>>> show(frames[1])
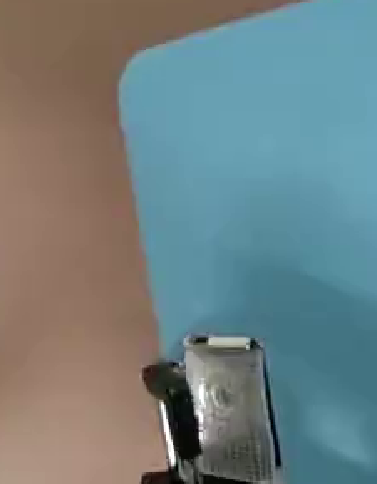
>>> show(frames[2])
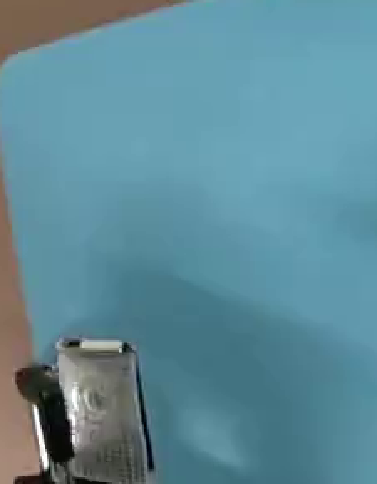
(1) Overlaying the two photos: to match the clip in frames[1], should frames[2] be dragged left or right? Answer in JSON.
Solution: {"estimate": "right"}
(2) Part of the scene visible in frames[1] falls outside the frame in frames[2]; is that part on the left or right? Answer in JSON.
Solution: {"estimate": "left"}
